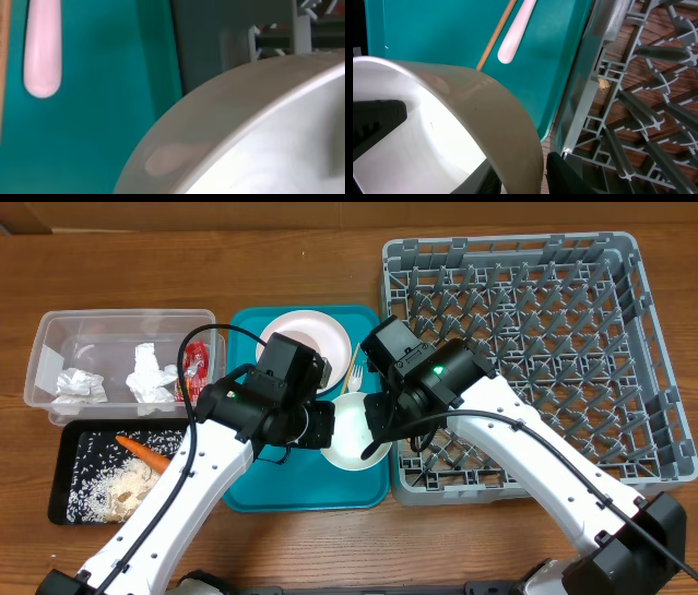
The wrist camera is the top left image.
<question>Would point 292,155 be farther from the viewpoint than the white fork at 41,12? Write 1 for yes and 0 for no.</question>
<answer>0</answer>
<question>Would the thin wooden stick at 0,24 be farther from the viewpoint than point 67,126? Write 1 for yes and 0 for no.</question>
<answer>0</answer>
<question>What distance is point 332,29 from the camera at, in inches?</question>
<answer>About 11.6 inches.</answer>
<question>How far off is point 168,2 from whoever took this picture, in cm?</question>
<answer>About 24.2 centimeters.</answer>
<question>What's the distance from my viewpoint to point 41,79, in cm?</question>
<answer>About 21.0 centimeters.</answer>
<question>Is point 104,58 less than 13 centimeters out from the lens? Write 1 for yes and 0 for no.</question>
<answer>0</answer>
